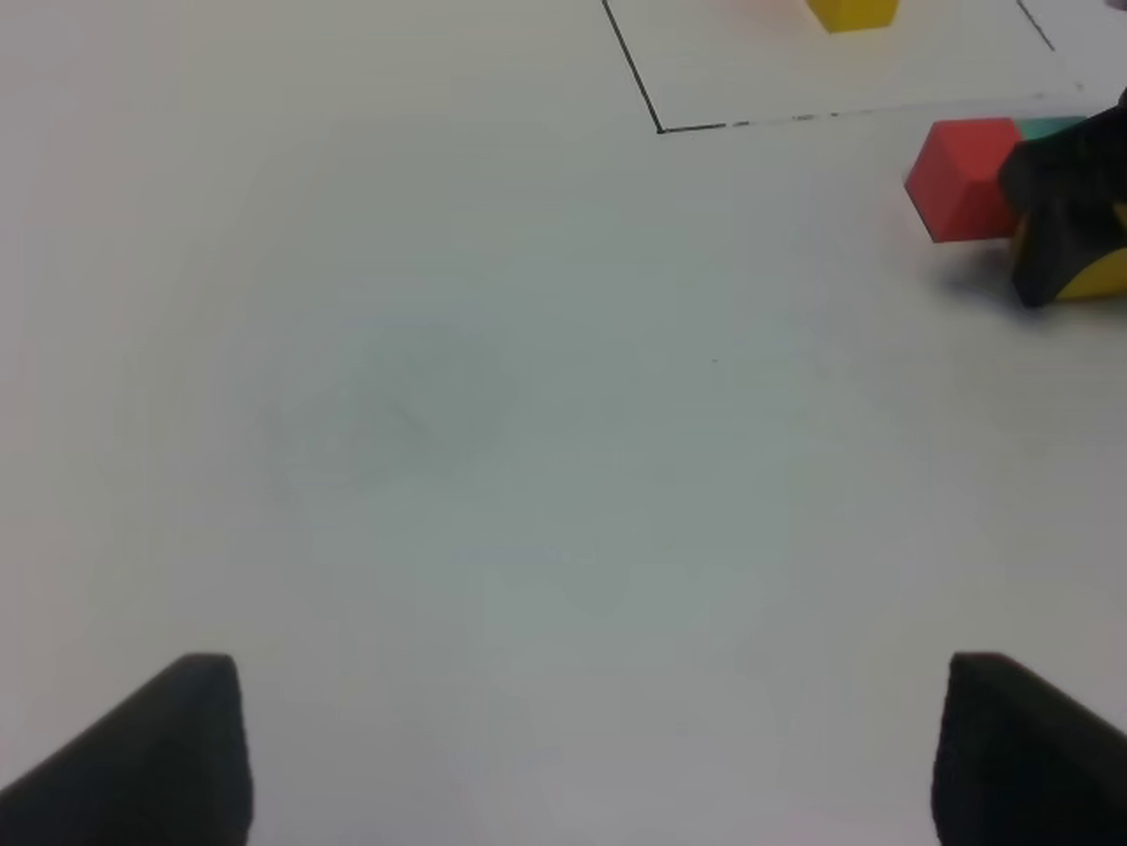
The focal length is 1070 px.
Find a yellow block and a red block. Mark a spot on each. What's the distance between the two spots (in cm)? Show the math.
Yellow block: pixel (1103, 274), depth ≈ 44.7 cm
Red block: pixel (958, 175), depth ≈ 45.9 cm
Gap in the image plane ≈ 7.0 cm
Depth gap = 45.9 - 44.7 = 1.2 cm
Distance = sqrt(gap in the image plane^2 + depth gap^2) = sqrt(7.0^2 + 1.2^2) = 7.1 cm
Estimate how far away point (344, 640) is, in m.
0.353
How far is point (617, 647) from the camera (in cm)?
35.8
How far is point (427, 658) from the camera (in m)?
0.352
